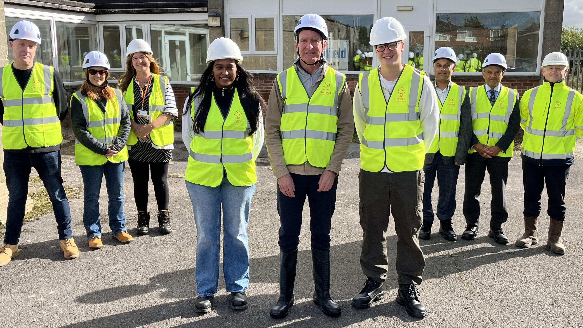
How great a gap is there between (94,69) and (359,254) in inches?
134

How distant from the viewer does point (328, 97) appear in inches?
151

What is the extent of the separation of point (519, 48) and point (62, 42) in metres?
12.6

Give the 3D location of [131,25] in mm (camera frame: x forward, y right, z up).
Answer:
(15673, -5004, 4304)

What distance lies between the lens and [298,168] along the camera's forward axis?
3.86 meters

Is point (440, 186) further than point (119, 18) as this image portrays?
No

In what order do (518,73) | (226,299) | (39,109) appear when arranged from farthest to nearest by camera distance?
1. (518,73)
2. (39,109)
3. (226,299)

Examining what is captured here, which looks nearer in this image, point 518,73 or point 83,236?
point 83,236

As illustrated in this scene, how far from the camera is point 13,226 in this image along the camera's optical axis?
5.11 metres

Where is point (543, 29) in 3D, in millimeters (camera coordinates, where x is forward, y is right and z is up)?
(12210, 6133, 3266)

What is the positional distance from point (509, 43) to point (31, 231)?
1147cm

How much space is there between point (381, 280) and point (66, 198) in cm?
334

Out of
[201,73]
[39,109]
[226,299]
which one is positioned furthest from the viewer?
[201,73]

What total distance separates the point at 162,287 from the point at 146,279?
26 centimetres

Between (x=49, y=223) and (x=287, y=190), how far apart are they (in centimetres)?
389

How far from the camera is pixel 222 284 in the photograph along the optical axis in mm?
4576

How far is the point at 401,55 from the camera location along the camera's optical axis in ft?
13.6

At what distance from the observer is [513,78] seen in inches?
491

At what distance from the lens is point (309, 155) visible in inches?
151

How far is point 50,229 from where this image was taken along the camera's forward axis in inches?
238

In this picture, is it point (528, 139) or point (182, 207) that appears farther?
point (182, 207)

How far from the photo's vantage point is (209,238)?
4.09 m

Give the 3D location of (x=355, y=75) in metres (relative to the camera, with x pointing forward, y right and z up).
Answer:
(13.43, 1.72, 2.35)
